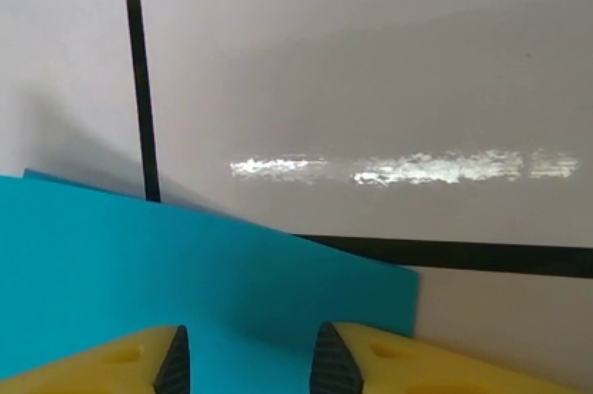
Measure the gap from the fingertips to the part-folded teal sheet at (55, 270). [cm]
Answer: 5.7
